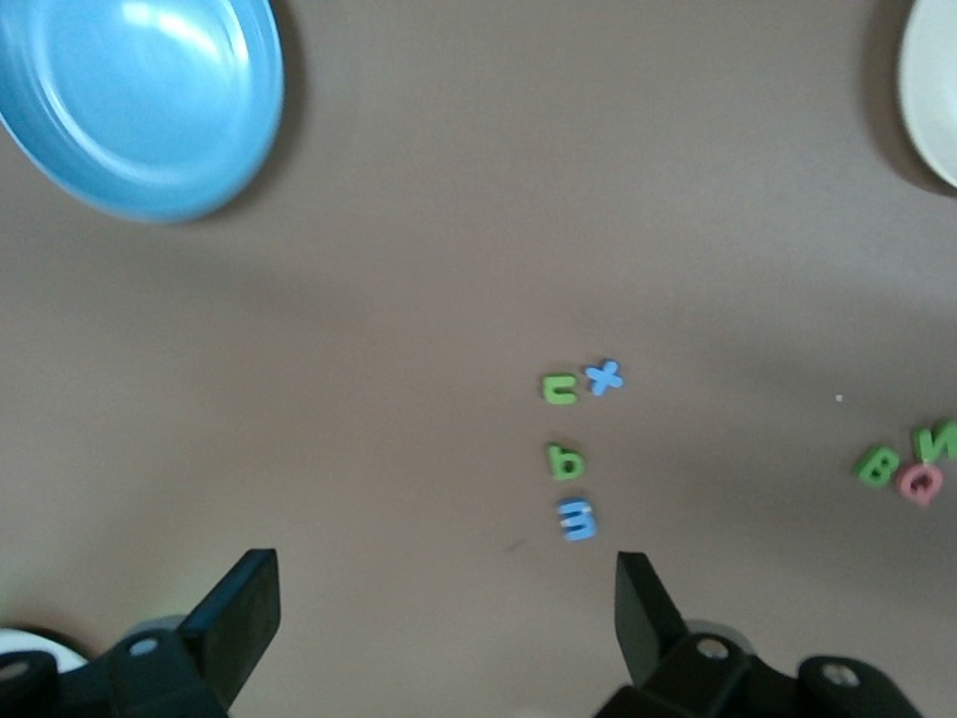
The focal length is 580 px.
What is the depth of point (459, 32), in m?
0.38
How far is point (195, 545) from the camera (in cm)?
51.3
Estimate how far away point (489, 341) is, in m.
0.45
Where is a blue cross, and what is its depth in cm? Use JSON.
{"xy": [603, 377], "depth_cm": 45.0}
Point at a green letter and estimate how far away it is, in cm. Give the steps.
Position in the image: (878, 464)
Edges: (866, 483), (889, 448)
Apparent size = √((889 - 866)² + (483 - 448)²) = 42 px
Actual size ≈ 3.4 cm
Depth = focal length × actual size / apparent size = 580 × 3.4 / 42 = 47.0 cm
